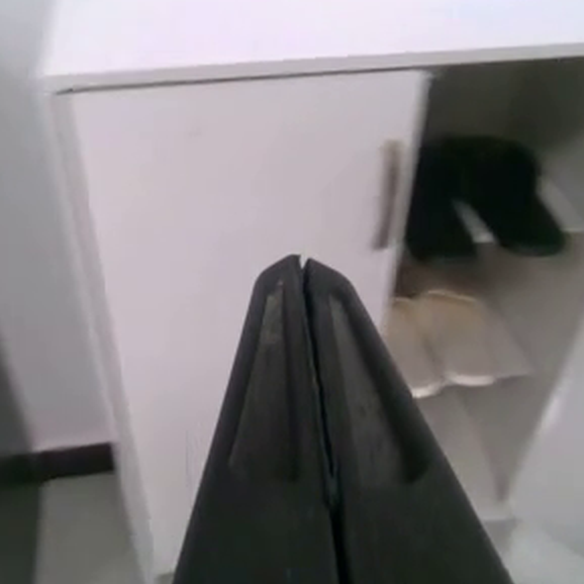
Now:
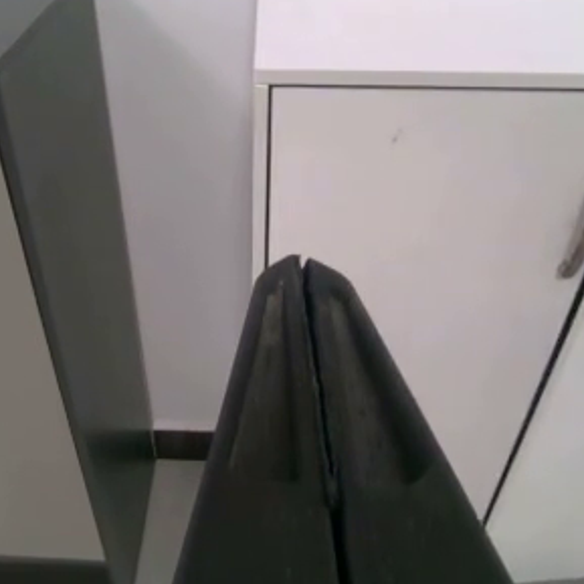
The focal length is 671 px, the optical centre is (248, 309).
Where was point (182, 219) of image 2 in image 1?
[27, 233]
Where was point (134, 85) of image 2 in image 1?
out of view
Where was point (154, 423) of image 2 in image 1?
[37, 444]
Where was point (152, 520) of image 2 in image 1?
[45, 543]
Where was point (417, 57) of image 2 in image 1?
[199, 51]
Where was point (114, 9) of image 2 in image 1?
out of view
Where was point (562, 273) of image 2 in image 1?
[377, 245]
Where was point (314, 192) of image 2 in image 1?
[122, 193]
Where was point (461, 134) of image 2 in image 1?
[254, 122]
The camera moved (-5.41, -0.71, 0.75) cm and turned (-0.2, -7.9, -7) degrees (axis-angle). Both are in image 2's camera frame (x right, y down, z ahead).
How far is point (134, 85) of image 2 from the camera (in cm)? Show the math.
In image 1: out of view, so can't triangulate
Depth ≈ 65.6 cm
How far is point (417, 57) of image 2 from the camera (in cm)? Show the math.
In image 1: (199, 51)
Lens distortion: small
Corrected for the turn = (199, 51) rotated by (0.2, 7.9, 7) degrees = (324, 49)
Shift in x = 324 - 417 = -93 px
Pixels from centre = 324 - 248 = 76 px
Depth = (focal length × move right - pixels from centre × move ahead) / shift = (671 × (-5.41) - 76 × 0.75) / (-93) = (-3630.11 - 57) / (-93) = -3687.11 / (-93) = 39.6 cm
